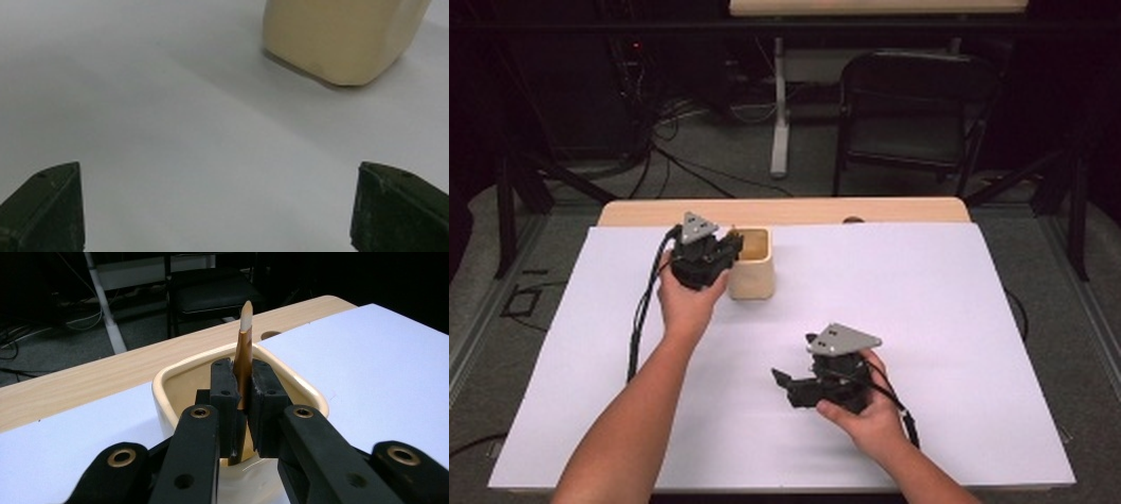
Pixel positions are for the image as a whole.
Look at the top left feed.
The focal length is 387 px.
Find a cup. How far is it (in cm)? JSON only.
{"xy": [347, 10], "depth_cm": 20.2}
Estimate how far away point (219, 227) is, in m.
0.177
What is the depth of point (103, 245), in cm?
17.3
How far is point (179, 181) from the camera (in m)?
0.196
